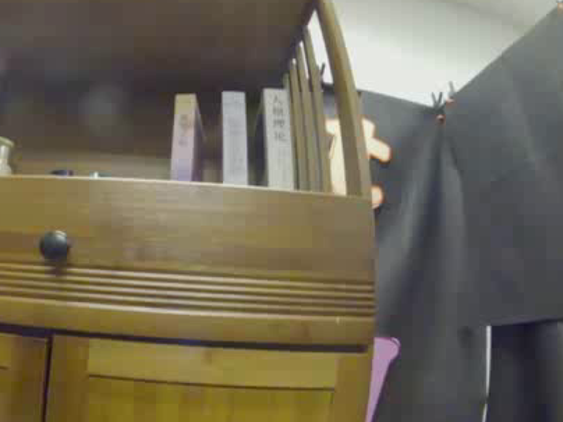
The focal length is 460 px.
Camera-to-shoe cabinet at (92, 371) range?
12.2 inches
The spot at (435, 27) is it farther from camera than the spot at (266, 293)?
yes
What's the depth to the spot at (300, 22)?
28.7 inches
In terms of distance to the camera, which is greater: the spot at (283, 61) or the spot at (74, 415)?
the spot at (283, 61)
